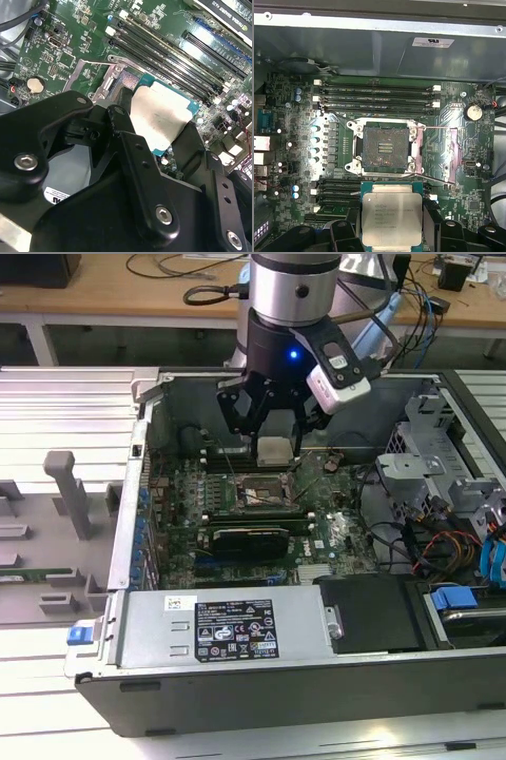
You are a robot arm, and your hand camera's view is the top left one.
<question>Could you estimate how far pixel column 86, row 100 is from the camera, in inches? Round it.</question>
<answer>4 inches</answer>
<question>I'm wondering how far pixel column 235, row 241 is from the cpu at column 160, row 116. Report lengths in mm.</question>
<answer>89 millimeters</answer>
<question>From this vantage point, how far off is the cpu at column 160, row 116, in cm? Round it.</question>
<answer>14 centimeters</answer>
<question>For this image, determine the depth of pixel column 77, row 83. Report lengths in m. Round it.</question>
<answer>0.27 meters</answer>
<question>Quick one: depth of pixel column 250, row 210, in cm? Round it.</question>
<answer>9 centimeters</answer>
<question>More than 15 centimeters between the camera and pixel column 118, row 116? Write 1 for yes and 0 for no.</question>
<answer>0</answer>
